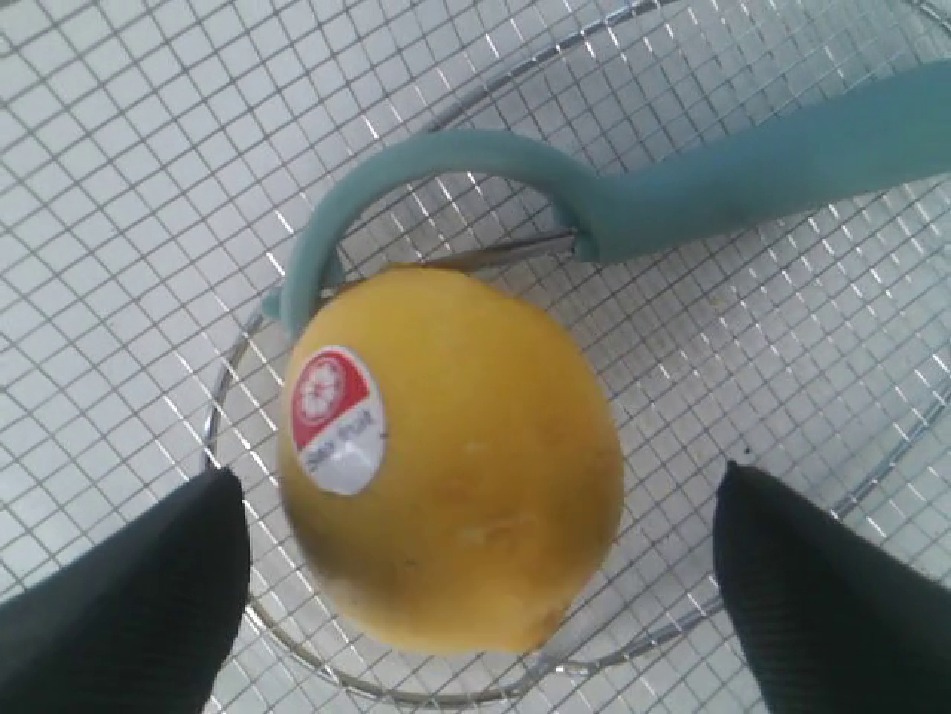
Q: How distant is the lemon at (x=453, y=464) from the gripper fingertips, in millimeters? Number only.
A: 24
